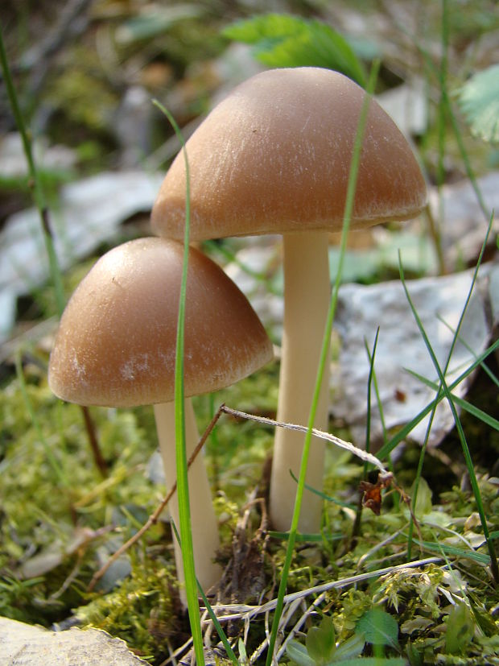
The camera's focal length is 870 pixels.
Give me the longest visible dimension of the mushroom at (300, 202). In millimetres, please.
The longest side of the mushroom at (300, 202) is approximately 83 millimetres.
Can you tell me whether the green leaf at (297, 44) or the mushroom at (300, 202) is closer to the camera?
Checking the green leaf at (297, 44) against the mushroom at (300, 202), the one with less depth is the mushroom.
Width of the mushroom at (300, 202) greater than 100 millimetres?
No.
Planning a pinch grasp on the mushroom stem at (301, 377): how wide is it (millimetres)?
The mushroom stem at (301, 377) is roughly 10 millimetres across.
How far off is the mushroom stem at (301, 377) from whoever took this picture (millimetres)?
Looking through the camera, the mushroom stem at (301, 377) is about 180 millimetres away.
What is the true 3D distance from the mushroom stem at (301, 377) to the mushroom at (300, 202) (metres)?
A string stretched from the mushroom stem at (301, 377) to the mushroom at (300, 202) would measure 0.044 metres.
